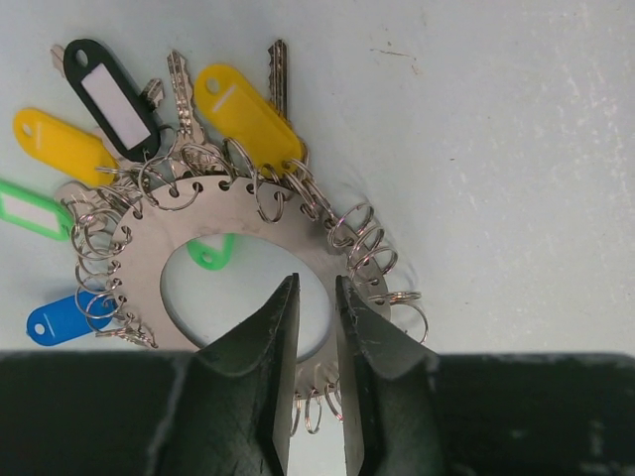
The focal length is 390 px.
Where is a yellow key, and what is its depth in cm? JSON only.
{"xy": [64, 148], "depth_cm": 16.5}
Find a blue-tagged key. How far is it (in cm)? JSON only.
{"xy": [56, 322], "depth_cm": 20.6}
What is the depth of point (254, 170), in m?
0.151
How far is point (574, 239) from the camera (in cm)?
15.1
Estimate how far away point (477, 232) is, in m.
0.156
